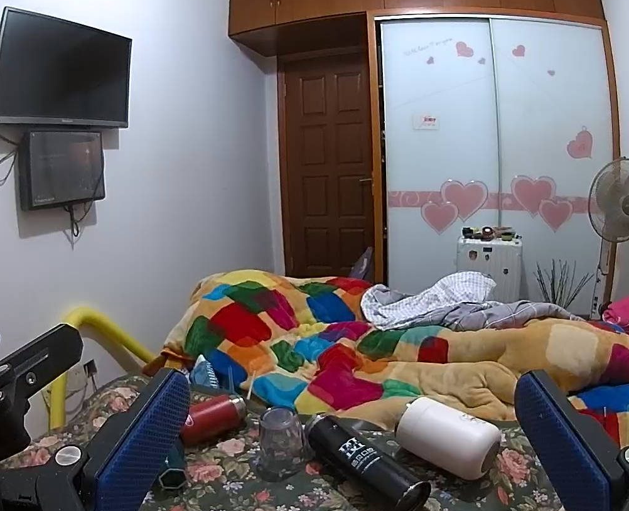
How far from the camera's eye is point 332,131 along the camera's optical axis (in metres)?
2.979

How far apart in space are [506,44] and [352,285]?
1800 mm

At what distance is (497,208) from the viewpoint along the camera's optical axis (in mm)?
2137

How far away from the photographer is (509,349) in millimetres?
801

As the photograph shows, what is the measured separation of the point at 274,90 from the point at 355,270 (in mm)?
1646

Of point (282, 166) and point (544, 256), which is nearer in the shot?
point (544, 256)

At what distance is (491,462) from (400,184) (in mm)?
2046

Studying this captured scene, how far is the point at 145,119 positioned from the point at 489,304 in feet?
5.823

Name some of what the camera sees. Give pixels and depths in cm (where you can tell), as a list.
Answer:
- red flask [211, 417]: 58.0 cm
- white flask [449, 444]: 43.9 cm
- dark green flask [172, 467]
- black flask [369, 465]: 42.9 cm

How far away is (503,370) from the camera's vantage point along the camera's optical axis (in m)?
0.773

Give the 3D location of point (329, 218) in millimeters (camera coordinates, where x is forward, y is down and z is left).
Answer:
(3124, -296, -117)

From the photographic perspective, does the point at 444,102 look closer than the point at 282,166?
Yes

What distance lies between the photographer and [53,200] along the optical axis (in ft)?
3.984

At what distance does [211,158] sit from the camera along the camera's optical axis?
2.408 m

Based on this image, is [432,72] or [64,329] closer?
[64,329]

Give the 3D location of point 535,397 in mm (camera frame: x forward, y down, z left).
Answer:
(92, 41, -62)

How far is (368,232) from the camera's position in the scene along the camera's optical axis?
3026mm

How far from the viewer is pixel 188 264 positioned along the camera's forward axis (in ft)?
7.251
